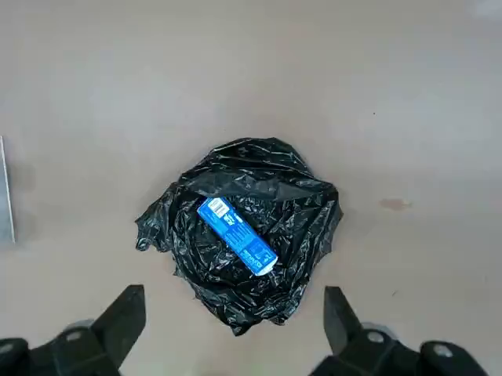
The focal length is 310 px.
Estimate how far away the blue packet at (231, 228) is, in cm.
61.7
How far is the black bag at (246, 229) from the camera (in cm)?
62.0
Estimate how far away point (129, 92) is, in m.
0.592
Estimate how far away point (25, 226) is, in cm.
64.2
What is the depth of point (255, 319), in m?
0.614
